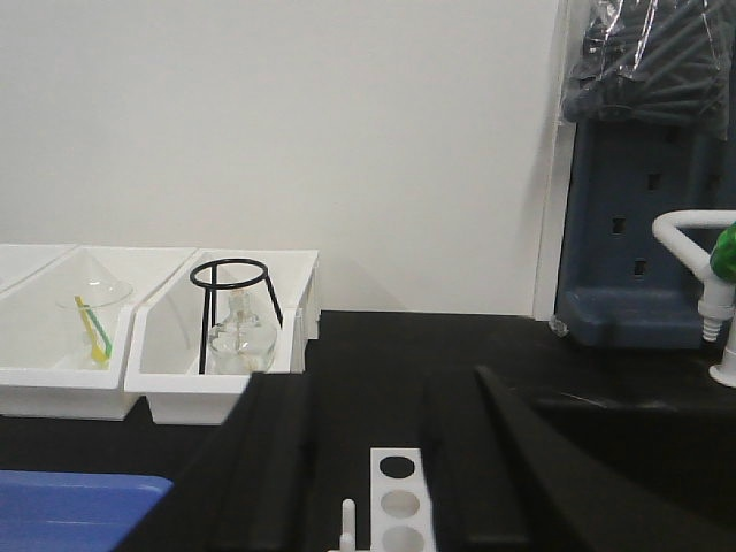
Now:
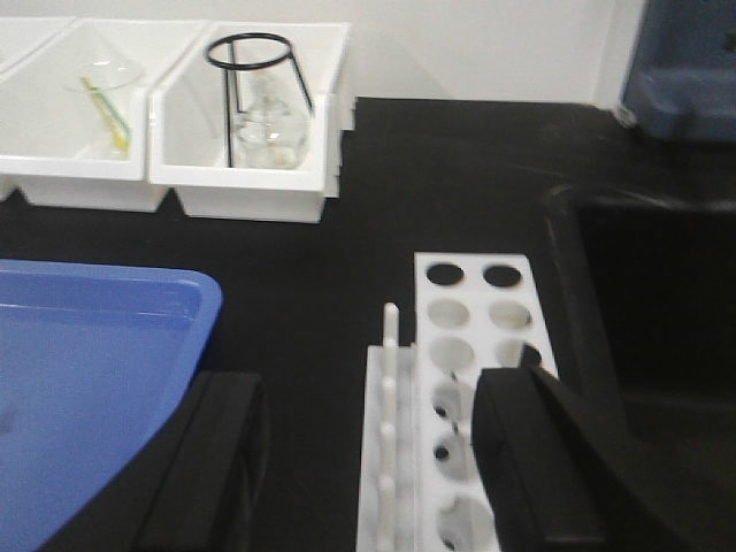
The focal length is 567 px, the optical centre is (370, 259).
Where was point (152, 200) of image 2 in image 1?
[122, 408]
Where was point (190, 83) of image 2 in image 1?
[173, 300]
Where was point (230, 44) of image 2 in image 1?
[213, 267]
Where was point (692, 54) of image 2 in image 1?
[607, 275]
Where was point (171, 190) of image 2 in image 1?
[143, 397]
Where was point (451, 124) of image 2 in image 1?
[407, 334]
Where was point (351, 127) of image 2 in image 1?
[315, 336]
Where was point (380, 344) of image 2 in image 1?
[339, 549]
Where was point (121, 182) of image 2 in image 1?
[96, 390]
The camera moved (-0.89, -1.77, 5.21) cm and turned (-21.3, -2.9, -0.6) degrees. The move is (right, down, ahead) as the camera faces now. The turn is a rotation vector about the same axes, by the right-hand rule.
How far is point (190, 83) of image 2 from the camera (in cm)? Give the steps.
In image 1: (173, 300)
Lens distortion: small
Without the rotation = (173, 300) rotated by (21.3, 2.9, 0.6) degrees = (198, 83)
Disparity in x = 198 - 190 = 8 px, too small to triangulate
Depth by eye ≈ 55.2 cm
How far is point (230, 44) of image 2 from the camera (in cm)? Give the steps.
In image 1: (213, 267)
Lens distortion: small
Without the rotation = (213, 267) rotated by (21.3, 2.9, 0.6) degrees = (235, 47)
Disparity in x = 235 - 230 = 5 px, too small to triangulate
Depth by eye ≈ 55.5 cm
